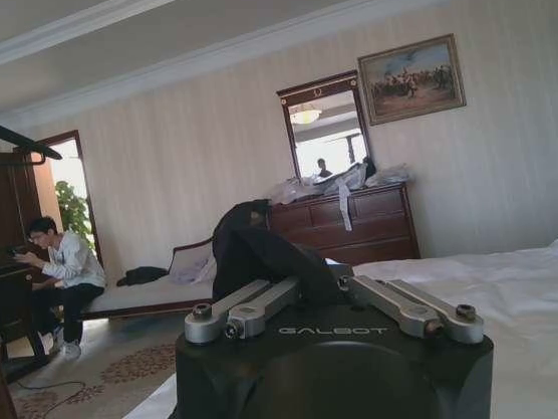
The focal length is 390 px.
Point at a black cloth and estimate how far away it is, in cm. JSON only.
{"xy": [74, 297], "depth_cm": 330.8}
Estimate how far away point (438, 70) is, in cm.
330.2
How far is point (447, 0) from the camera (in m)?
3.270
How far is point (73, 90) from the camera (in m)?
4.226
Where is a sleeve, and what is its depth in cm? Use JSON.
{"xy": [74, 253], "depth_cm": 338.4}
